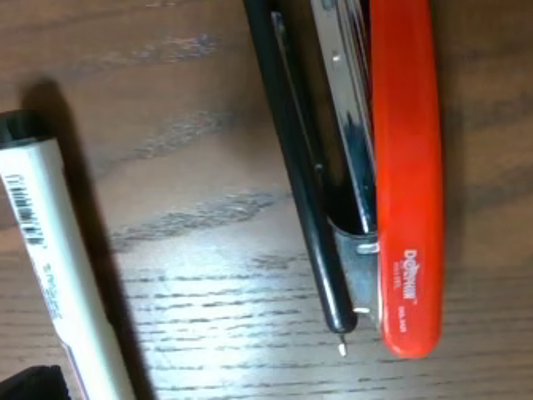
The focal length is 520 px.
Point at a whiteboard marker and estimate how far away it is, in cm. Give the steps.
Pixel: (26, 151)
Edges: (51, 318), (100, 301)
Size in the image = sqrt((100 - 51)^2 + (318 - 301)^2) = 52 px
True size: about 1.4 cm
Depth = focal length * true size / size in the image = 520 * 1.4 / 52 = 14.0 cm
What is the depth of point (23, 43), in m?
0.140
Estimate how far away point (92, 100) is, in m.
0.143
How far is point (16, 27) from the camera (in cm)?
13.9
